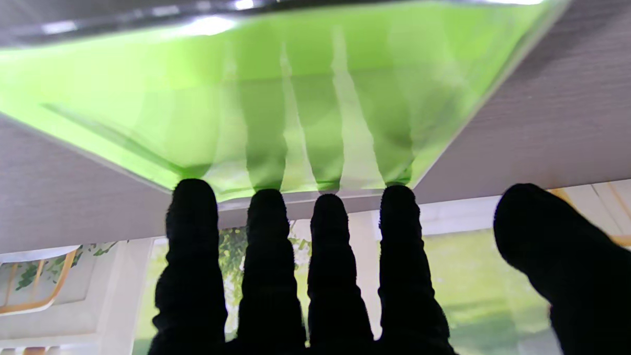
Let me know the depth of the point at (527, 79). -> 11.0 cm.
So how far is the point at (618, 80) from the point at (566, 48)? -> 4.7 cm.
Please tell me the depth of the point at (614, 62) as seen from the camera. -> 10.5 cm.
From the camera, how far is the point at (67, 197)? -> 18.7 cm.
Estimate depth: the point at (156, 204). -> 22.1 cm.
